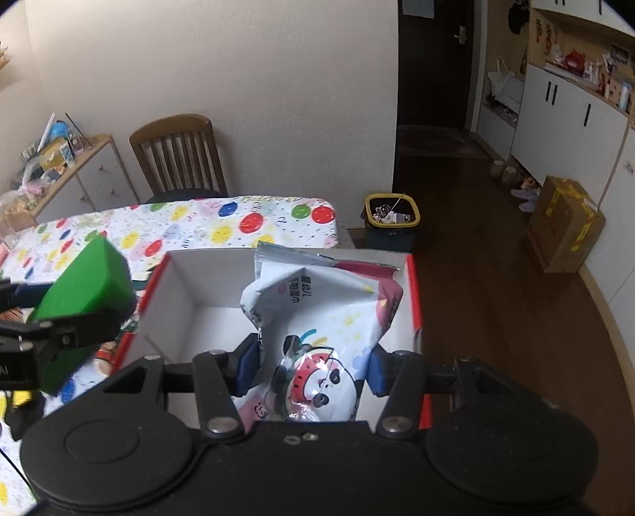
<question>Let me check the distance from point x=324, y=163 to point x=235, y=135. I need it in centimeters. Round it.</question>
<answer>41</answer>
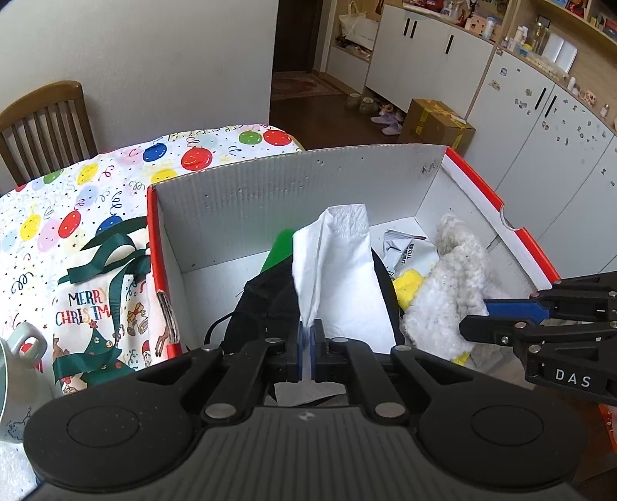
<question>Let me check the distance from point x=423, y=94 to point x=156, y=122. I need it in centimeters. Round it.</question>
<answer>168</answer>
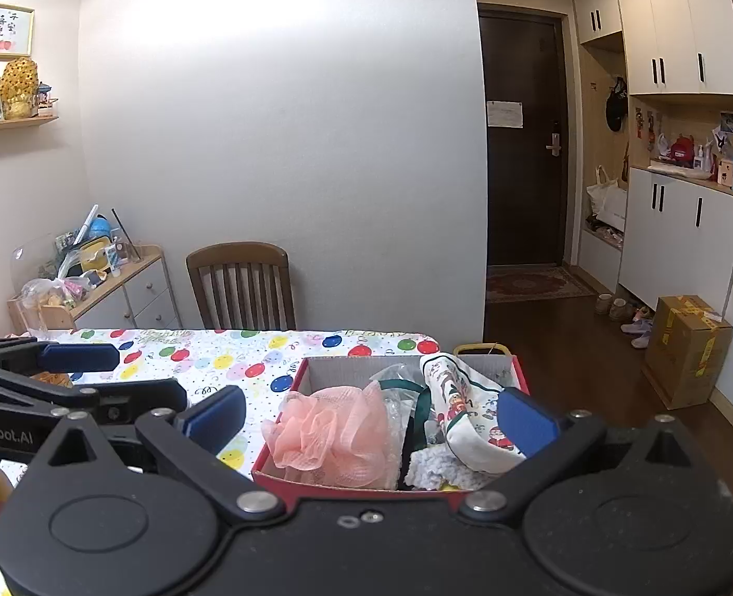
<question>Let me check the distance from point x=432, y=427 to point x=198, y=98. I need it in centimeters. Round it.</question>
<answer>137</answer>
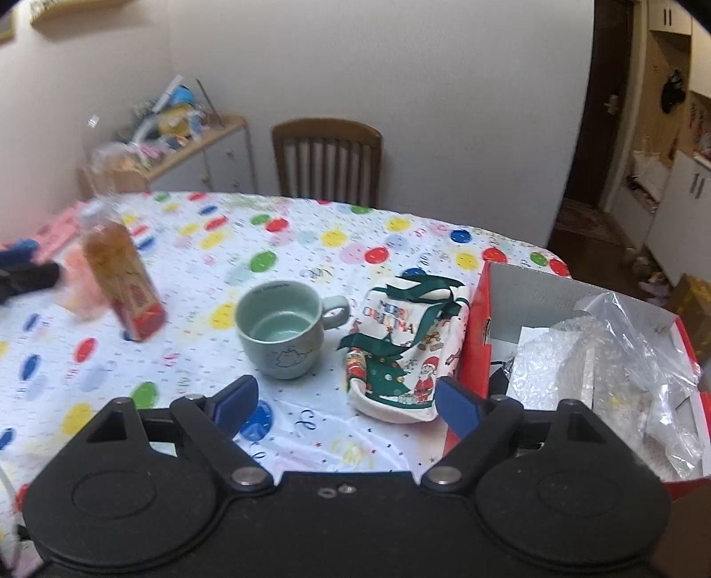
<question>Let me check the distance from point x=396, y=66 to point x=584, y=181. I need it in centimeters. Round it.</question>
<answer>235</answer>
